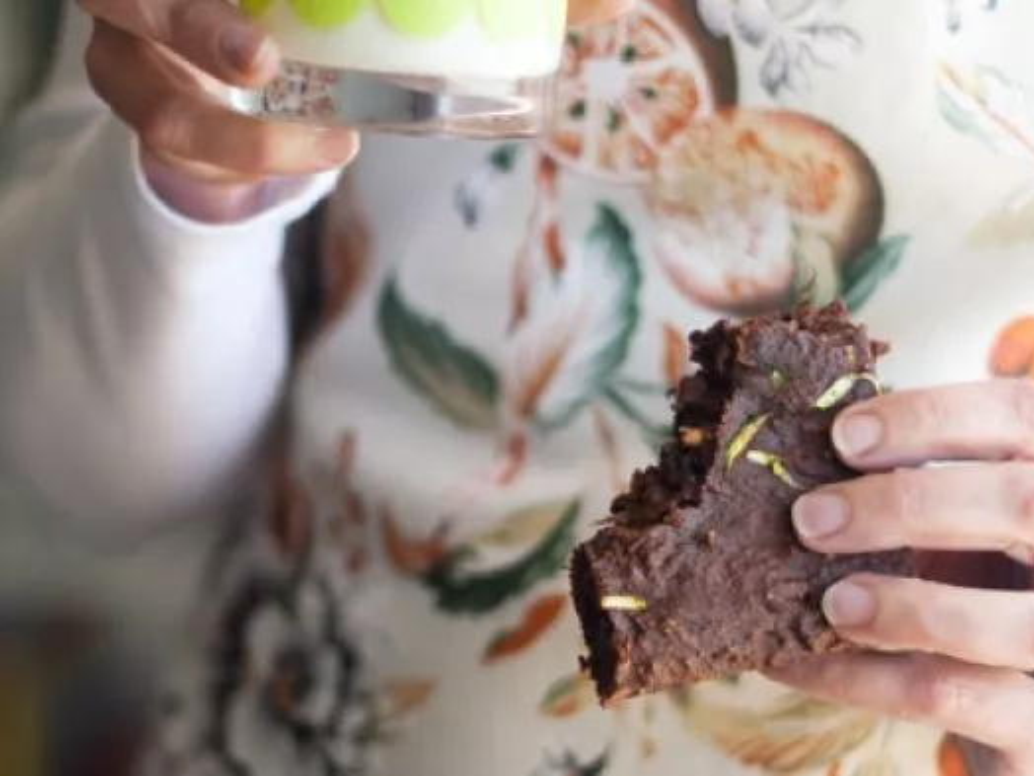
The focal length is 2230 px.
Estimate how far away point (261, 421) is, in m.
0.703
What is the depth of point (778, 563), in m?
0.535
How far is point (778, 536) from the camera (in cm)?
53.5
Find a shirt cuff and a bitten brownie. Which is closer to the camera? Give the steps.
Shirt cuff: pixel (202, 235), depth ≈ 64.5 cm
Bitten brownie: pixel (729, 512), depth ≈ 53.7 cm
Compare the depths: 53.7 < 64.5
Closer: bitten brownie
